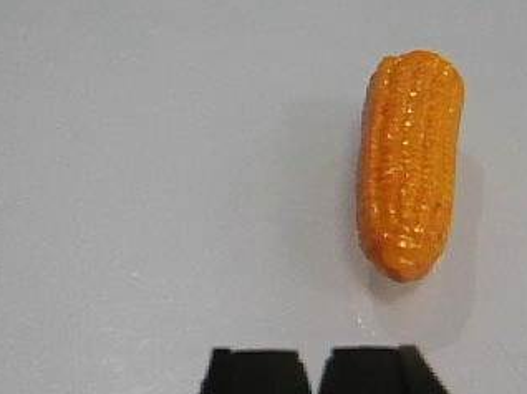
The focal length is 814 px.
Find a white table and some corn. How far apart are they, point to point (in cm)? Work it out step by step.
White table: at (78, 143), depth ≈ 39.0 cm
Corn: at (408, 163), depth ≈ 33.0 cm
Offset across the image ≈ 15.0 cm
Depth offset = 39.0 − 33.0 = 6.0 cm
Total distance = √(offset across the image² + depth offset²) = √(15.0² + 6.0²) = 16.2 cm
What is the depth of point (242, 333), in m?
0.302
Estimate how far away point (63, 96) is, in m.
0.420
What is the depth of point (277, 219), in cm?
35.3
